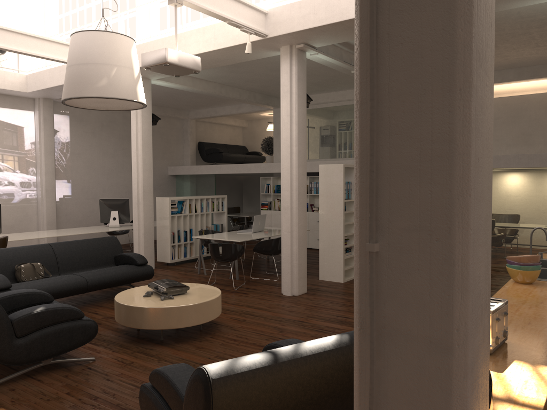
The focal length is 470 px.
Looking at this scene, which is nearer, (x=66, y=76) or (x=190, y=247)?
(x=66, y=76)

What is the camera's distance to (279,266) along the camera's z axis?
512 inches

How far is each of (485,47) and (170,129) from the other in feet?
61.9

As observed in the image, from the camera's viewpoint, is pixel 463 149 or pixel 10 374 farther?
pixel 10 374

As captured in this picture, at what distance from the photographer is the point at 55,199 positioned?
15.3 m

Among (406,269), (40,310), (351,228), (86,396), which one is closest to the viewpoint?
(406,269)

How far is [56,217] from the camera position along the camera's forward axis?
15379mm

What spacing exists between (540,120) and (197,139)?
13330mm

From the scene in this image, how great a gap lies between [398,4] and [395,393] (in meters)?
1.35

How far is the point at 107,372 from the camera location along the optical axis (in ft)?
18.8

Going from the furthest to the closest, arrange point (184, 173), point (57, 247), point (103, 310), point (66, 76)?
point (184, 173)
point (57, 247)
point (103, 310)
point (66, 76)

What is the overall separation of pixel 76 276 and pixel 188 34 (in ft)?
17.7

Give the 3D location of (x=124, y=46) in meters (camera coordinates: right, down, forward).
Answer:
(-2.44, -2.60, 7.77)

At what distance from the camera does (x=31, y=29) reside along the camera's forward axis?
14.9 meters

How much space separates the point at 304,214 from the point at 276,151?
26.5 feet

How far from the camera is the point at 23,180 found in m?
14.8

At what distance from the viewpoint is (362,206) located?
171 cm

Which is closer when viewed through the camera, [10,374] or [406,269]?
[406,269]

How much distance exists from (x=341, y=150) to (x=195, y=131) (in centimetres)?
720

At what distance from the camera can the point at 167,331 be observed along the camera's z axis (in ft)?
24.1

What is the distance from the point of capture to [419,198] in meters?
1.59

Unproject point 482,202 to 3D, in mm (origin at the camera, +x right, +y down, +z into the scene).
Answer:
(732, -10, 1662)

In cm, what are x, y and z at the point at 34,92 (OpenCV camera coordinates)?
(-708, -333, 1403)
